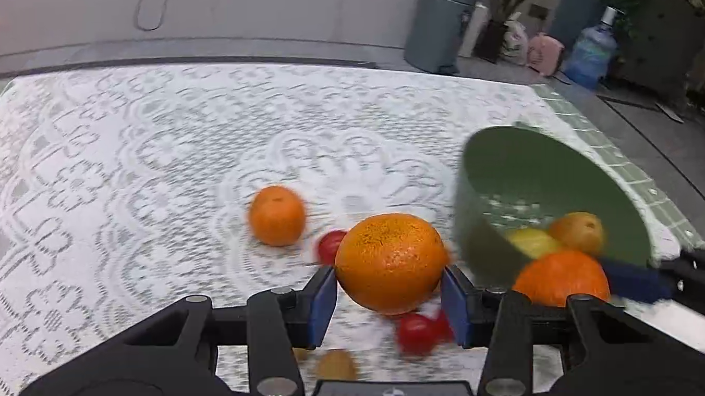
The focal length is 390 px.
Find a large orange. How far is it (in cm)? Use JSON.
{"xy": [391, 258], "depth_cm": 13.7}
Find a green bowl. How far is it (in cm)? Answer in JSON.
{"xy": [519, 176], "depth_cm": 40.0}
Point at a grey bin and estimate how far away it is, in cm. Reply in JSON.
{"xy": [447, 4], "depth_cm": 153.6}
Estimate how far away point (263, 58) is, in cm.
145.6
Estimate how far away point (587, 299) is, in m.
0.09
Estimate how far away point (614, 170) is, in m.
0.57
